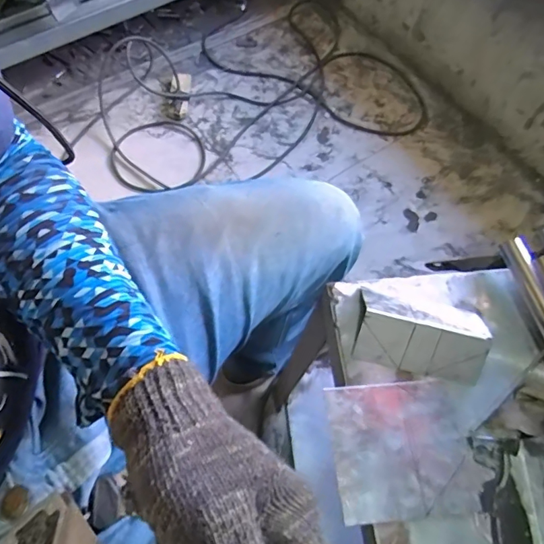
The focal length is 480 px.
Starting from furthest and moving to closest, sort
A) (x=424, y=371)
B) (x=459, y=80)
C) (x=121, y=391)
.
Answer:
(x=459, y=80), (x=424, y=371), (x=121, y=391)

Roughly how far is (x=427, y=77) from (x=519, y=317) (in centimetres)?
98.0

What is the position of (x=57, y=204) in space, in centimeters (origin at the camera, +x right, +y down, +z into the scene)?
(-14.5, -4.6, 30.8)

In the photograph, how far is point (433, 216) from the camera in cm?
107.4

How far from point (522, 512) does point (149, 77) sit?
1165 mm

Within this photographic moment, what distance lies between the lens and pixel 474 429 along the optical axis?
1.291 ft

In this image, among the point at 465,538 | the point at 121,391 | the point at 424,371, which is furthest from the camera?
the point at 424,371

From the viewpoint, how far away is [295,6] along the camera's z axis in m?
1.258

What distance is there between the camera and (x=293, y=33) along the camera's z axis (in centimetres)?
123.2

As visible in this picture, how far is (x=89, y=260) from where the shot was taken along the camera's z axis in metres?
0.297

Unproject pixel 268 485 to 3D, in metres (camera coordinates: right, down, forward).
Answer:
(-0.003, 0.099, 0.236)

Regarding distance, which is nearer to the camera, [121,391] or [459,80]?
[121,391]

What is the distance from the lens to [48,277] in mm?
291

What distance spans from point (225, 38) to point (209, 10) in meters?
0.121

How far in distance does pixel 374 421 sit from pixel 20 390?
0.836 feet

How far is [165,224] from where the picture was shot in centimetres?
44.0

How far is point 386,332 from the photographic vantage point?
395mm

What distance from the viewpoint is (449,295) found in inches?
17.19

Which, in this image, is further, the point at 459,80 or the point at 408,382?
the point at 459,80

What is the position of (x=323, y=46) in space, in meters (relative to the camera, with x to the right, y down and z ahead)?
(0.135, -0.599, 1.210)

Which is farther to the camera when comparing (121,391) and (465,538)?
(465,538)

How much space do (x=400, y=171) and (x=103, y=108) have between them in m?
0.732

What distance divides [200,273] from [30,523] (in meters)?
0.215
